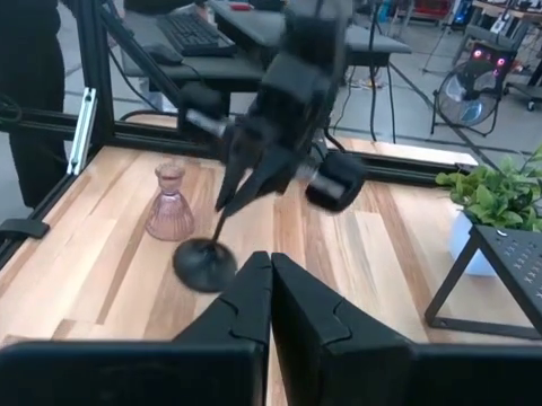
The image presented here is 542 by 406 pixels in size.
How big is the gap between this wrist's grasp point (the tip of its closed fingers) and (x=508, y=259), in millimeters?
303

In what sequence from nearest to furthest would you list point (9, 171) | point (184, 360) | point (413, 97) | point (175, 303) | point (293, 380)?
point (184, 360) < point (293, 380) < point (175, 303) < point (9, 171) < point (413, 97)

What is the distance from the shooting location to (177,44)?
96.2 centimetres

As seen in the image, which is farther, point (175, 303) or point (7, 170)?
point (7, 170)

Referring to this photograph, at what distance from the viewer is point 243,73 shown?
920 mm

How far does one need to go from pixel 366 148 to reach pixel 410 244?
0.926 ft

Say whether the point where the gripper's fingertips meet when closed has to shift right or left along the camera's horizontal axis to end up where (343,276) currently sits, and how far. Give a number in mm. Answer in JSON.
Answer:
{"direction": "right", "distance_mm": 91}

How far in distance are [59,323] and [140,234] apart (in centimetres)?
15.6

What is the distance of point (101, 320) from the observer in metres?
0.362

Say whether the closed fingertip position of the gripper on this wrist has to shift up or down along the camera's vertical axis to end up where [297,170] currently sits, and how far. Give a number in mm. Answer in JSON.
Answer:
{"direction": "up", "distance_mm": 50}

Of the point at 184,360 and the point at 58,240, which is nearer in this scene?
the point at 184,360

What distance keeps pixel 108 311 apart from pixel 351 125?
2.931m

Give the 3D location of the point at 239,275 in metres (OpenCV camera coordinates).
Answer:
(-0.008, 0.017, 0.087)

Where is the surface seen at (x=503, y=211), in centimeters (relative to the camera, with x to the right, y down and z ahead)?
(26.2, 1.0, 44.2)

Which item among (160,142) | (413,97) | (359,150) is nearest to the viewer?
(160,142)

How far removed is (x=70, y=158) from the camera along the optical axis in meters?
0.569

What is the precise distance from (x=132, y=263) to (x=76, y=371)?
431 millimetres

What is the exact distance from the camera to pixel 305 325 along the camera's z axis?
2.69 inches

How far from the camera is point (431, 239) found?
1.876 ft

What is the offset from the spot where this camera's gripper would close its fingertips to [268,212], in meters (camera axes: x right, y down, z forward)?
(-0.006, -0.004, 0.453)

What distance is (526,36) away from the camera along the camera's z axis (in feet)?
13.505

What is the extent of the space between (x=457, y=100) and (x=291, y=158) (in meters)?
3.458

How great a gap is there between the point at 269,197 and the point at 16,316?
37.6 cm

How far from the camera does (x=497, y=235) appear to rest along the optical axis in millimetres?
361

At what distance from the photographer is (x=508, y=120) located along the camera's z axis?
146.49 inches

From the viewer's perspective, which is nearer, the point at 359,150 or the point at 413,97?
the point at 359,150

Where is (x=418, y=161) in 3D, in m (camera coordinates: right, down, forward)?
(0.284, -0.080, 0.744)
